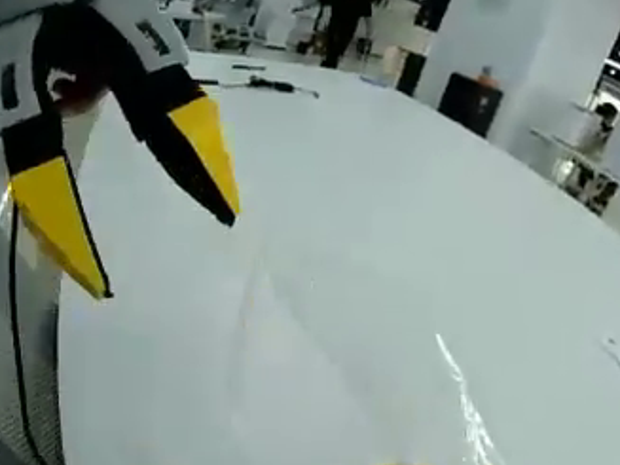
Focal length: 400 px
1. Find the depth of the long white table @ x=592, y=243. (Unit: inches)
28.5 inches, roughly.
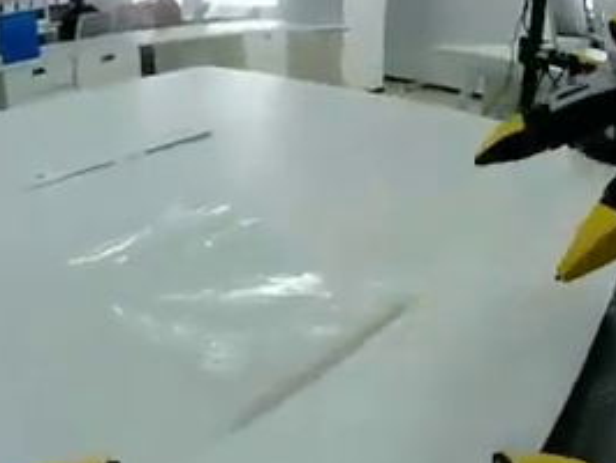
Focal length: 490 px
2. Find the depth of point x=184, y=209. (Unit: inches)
19.5 inches, roughly.
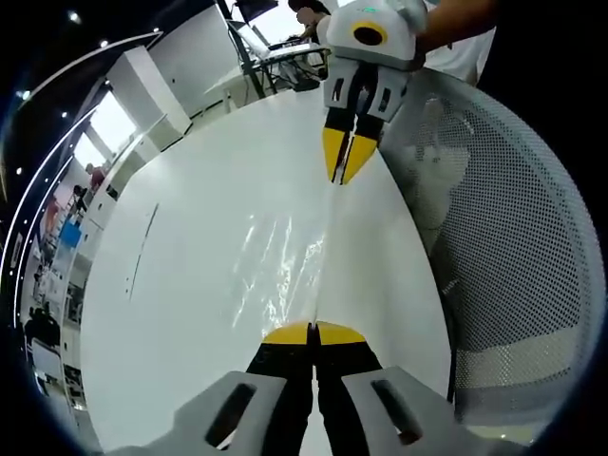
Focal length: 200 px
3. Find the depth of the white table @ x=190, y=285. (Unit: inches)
11.1 inches, roughly.
